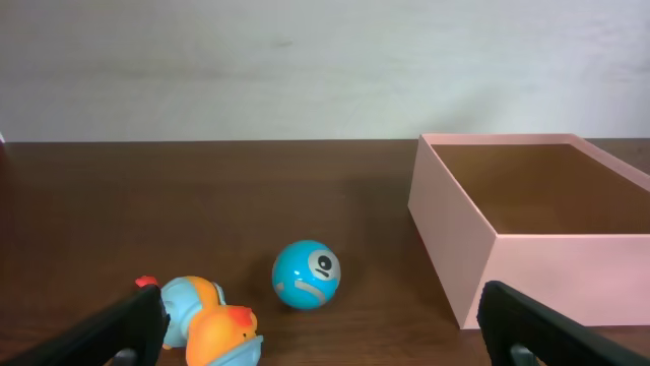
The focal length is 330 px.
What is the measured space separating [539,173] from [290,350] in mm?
367

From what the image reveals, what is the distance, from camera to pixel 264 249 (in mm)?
360

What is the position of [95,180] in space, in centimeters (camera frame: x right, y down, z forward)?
(-33.8, -0.5, 48.1)

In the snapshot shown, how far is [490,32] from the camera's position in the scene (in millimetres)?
542

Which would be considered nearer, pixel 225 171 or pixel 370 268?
pixel 370 268

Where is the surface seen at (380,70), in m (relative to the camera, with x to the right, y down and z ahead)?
(0.093, -0.193, 0.564)

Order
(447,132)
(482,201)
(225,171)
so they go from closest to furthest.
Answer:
(482,201), (225,171), (447,132)

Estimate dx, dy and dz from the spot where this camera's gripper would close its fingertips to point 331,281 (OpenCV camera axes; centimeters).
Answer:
(0.6, 4.5, 17.0)

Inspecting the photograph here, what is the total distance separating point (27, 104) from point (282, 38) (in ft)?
1.49

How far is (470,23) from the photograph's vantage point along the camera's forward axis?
534mm

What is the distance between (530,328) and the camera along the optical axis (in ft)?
0.24

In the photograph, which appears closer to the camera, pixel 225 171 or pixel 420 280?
pixel 420 280

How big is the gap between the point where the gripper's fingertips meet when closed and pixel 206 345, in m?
0.15

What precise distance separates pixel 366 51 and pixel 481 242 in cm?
40.8

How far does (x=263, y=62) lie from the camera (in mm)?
547

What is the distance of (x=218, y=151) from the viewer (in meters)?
0.57

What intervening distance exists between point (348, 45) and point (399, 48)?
8.5 centimetres

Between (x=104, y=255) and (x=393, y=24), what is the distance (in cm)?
51.2

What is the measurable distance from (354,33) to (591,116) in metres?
0.49

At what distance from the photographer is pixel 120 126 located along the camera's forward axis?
0.59 meters

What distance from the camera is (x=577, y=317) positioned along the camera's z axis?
273 millimetres

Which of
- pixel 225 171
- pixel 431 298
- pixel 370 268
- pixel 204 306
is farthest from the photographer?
pixel 225 171

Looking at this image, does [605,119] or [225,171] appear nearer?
[225,171]

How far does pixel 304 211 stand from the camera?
1.385 ft

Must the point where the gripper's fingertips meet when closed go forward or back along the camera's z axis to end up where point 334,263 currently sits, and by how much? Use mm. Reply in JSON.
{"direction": "forward", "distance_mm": 180}

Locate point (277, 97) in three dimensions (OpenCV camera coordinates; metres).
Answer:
(-0.084, -0.152, 0.578)

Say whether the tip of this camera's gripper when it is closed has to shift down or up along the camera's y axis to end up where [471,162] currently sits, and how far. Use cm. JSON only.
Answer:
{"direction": "up", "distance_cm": 6.0}
